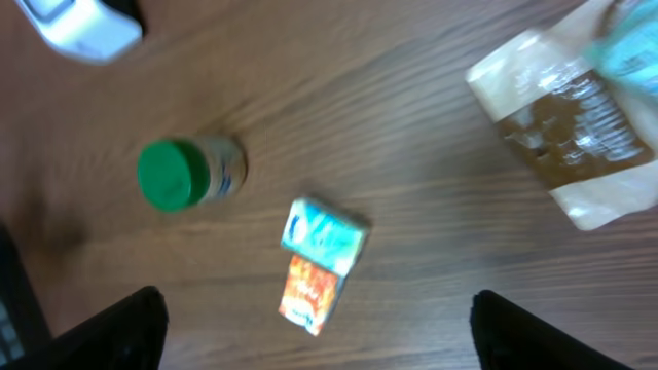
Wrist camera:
### I'm trying to figure out where the white scanner is compared to the tips of the gripper fingers. Can you give me x, y, z in centimeters? The axes follow the camera: x right, y down, z forward.
(-24.3, -19.4, 24.6)

### hey, could you tell me where the teal packet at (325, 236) is compared to the gripper's fingertips? i'd like x, y, z in centimeters, with the camera's axes being x right, y down, z forward.
(0.0, 1.4, 21.4)

### Describe the green-lidded jar's position with the gripper's fingertips as the reference point: three values x, y, z in centimeters, camera axes x right, y down, z forward.
(-11.6, -4.7, 19.1)

